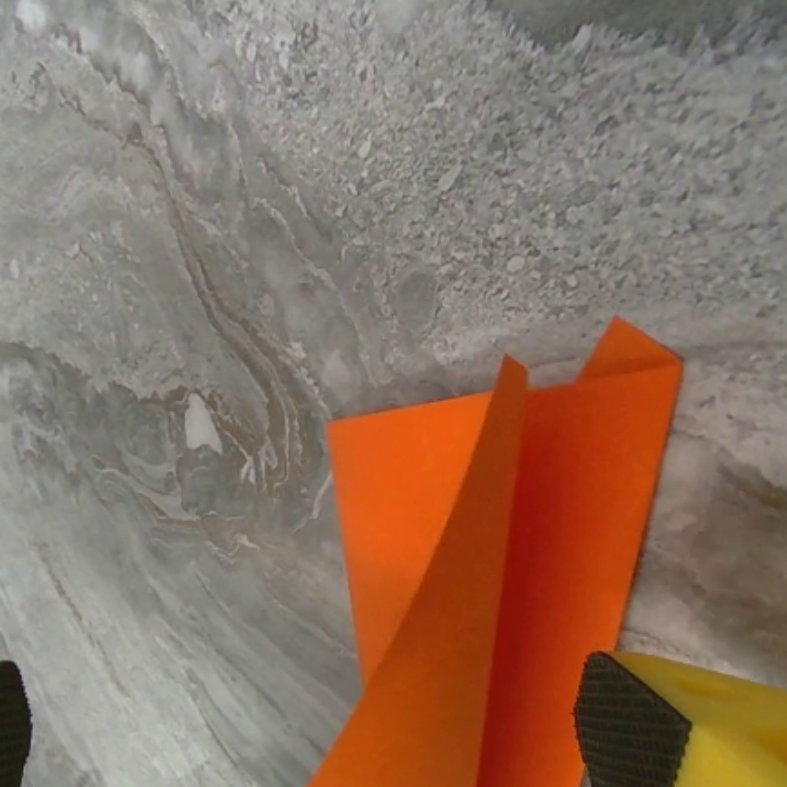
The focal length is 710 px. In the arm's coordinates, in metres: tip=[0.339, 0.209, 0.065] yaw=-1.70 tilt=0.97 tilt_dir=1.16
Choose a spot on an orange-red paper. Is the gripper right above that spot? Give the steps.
Orange-red paper: pixel (495, 508)
Going straight down, the gripper lands at: (522, 596)
Error right in the image ≈ 0.004 m
Error up in the image ≈ 0.020 m
Image right, in the arm's axes = (cos(yaw), sin(yaw)) = (cos(-1.70), sin(-1.70)) = (-0.129, -0.992)
Image up, in the arm's axes = (-sin(yaw), cos(yaw)) = (0.992, -0.129)
Move = error right × image right + error up × image up = 0.004 × (-0.129, -0.992) + 0.020 × (0.992, -0.129) = (0.019, -0.007) m
New position = tip + move = (0.339, 0.209) + (0.019, -0.007) = (0.358, 0.202) m
Distance to move = √(0.019² + (-0.007)²) = 0.02025 m
Lined up (within 0.02 m)? 0.02025 ≥ 0.02, so no
